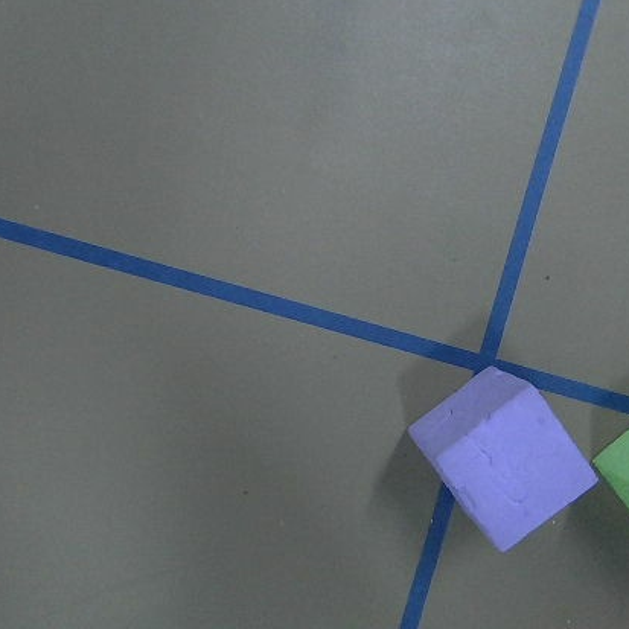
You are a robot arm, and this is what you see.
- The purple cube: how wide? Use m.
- 0.062 m.
